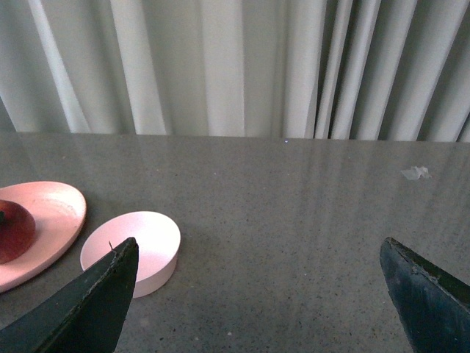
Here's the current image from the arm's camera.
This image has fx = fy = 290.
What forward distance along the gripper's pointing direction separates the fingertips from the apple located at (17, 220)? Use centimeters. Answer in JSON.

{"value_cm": 23.6}

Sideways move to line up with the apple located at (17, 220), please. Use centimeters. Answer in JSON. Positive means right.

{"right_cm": -30.5}

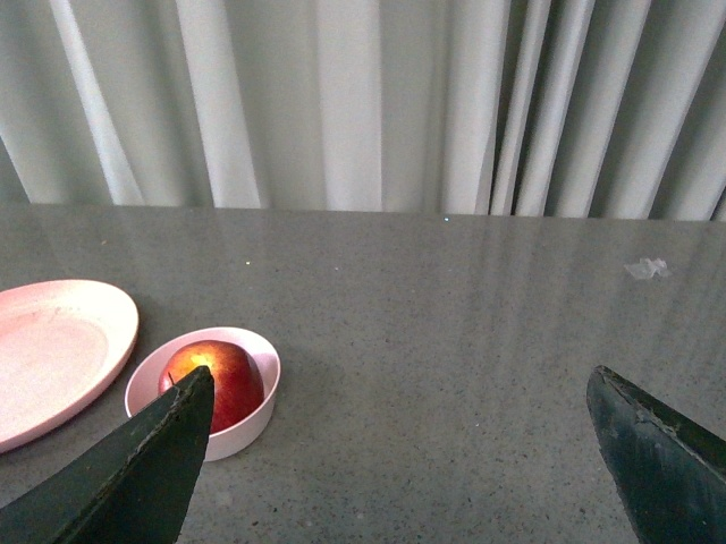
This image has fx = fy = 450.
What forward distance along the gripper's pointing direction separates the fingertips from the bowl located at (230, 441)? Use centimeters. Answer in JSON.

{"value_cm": 15.7}

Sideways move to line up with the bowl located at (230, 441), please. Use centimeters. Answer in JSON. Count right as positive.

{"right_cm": -10.9}

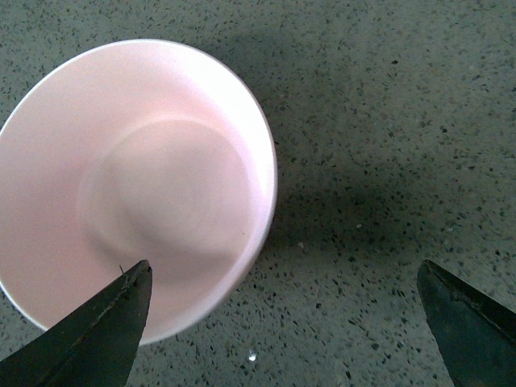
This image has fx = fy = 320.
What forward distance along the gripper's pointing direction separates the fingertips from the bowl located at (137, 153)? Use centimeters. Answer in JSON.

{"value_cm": 8.2}

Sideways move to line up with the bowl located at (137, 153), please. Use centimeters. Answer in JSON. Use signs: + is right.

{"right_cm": -7.2}

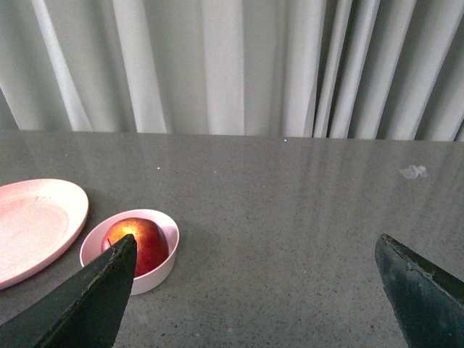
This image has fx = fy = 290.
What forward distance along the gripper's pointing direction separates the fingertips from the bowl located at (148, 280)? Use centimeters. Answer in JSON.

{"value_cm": 15.7}

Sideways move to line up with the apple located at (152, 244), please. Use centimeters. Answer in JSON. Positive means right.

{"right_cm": -10.4}

